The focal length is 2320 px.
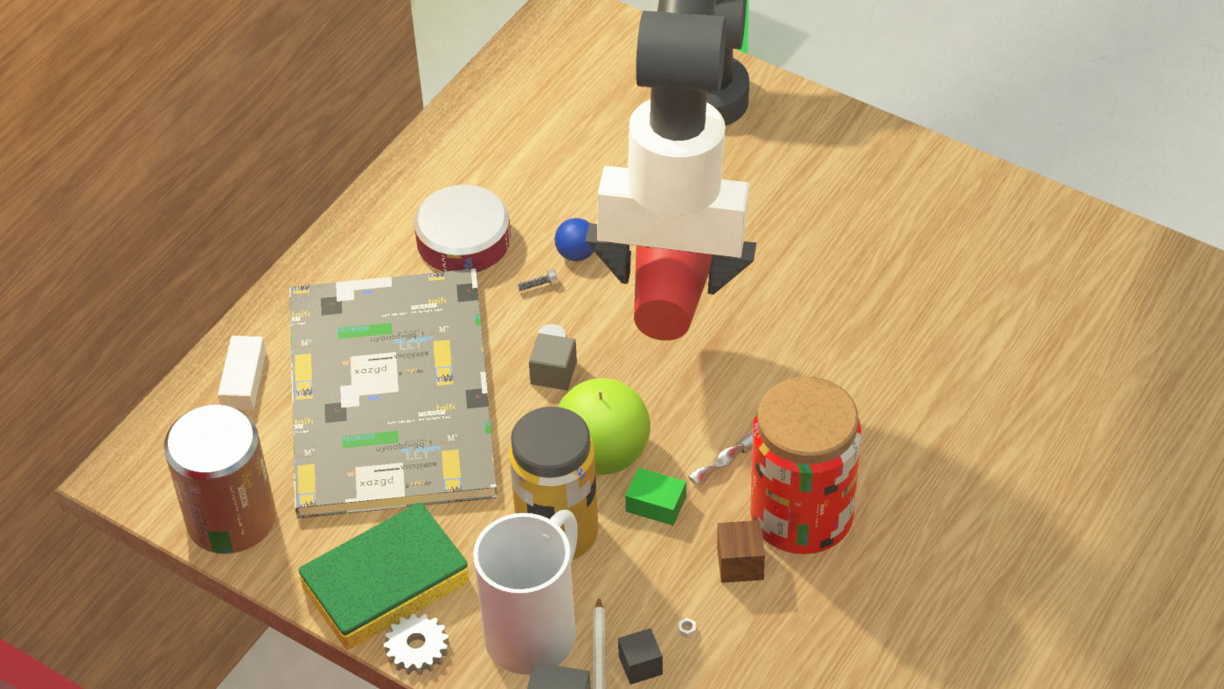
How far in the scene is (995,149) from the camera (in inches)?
130.76

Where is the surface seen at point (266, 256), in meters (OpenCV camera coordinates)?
(-0.368, -0.093, 2.471)

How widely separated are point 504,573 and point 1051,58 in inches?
74.22

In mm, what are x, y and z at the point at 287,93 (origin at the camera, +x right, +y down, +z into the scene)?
(-332, -257, 2373)

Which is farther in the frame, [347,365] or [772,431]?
[347,365]

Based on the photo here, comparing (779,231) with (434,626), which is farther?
(779,231)

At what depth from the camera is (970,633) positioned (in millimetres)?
1819

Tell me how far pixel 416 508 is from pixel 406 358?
0.168 metres

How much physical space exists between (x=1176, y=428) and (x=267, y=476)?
753 mm

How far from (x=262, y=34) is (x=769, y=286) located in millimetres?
595

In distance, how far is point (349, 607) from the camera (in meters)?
1.817

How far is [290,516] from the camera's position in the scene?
1.908 metres

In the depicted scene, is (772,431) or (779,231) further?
(779,231)

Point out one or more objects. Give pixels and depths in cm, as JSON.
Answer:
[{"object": "block", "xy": [552, 361], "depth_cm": 196.3}, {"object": "mug", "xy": [533, 611], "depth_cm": 173.9}]

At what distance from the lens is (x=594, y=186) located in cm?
213.8

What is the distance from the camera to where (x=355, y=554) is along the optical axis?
1.849 meters

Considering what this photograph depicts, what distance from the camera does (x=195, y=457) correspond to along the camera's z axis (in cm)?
181.1

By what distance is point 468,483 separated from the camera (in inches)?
75.05
